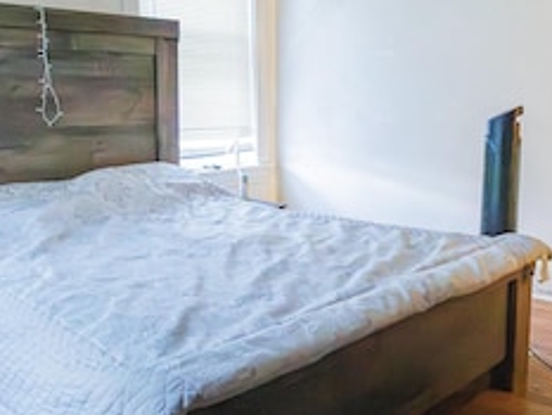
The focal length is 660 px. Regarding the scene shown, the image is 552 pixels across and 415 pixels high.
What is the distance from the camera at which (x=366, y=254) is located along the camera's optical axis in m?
2.21

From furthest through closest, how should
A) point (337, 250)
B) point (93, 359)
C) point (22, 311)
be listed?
point (337, 250) > point (22, 311) > point (93, 359)

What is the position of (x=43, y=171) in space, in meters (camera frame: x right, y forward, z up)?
(-1.10, 3.29, 0.17)

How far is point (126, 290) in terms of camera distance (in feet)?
6.05

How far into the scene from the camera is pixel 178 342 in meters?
1.49

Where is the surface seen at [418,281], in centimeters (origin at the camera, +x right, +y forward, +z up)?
(41, 186, -21)

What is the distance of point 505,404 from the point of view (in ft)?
7.69

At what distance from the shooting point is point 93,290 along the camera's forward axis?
6.02 ft

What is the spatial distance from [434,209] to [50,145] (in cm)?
212

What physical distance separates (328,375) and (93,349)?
55cm

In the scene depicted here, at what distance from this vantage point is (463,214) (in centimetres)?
373

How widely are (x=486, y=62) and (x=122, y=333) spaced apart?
270cm

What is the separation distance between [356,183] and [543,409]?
2163 mm

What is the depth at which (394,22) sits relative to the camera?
386 cm

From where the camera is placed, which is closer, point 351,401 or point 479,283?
point 351,401

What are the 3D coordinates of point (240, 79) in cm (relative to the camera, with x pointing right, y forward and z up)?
(-21, 440, 85)

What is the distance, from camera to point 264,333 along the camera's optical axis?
4.95 ft

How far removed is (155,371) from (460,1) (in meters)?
2.95

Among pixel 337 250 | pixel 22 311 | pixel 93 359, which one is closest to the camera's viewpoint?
pixel 93 359

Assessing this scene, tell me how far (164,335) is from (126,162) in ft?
7.28

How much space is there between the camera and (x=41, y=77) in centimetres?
324

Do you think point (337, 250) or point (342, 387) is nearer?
point (342, 387)

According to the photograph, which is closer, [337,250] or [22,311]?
[22,311]
